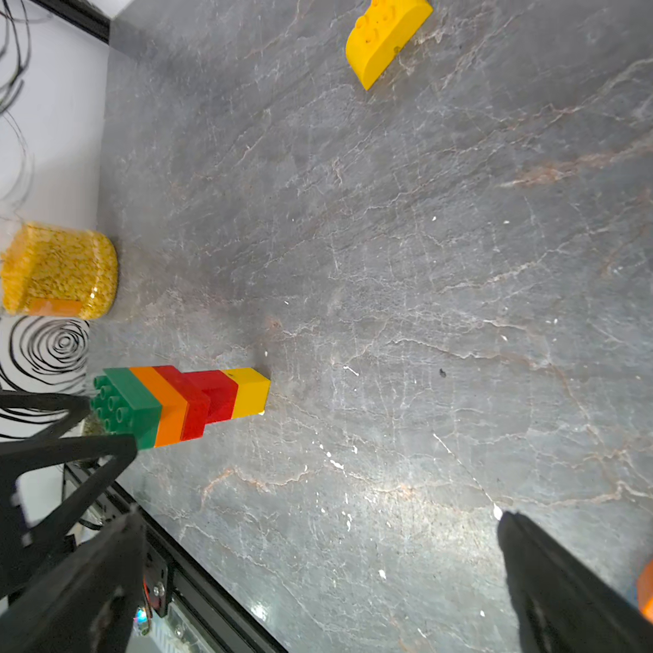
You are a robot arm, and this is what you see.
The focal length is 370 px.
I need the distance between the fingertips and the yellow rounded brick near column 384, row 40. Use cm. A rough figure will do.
29 cm.
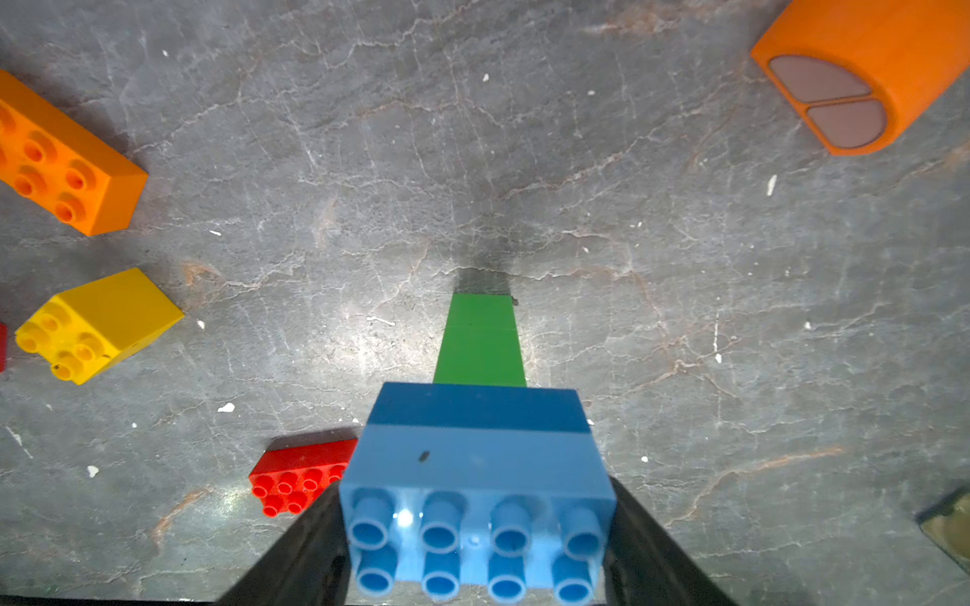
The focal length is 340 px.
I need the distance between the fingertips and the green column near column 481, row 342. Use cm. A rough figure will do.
6 cm.
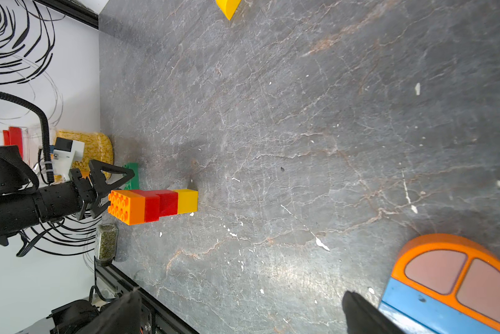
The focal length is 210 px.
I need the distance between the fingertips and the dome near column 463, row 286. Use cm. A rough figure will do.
14 cm.
